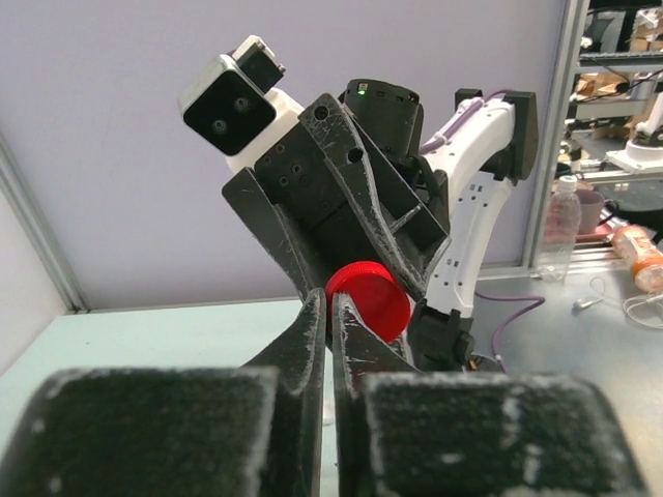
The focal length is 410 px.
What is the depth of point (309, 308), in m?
0.13
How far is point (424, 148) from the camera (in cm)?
40.0
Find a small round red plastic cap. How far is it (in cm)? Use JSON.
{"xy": [380, 300], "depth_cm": 15.0}
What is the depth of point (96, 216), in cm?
84.7
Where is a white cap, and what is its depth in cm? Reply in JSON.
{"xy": [567, 185], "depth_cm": 75.8}
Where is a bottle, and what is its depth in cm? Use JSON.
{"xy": [563, 217], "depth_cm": 78.4}
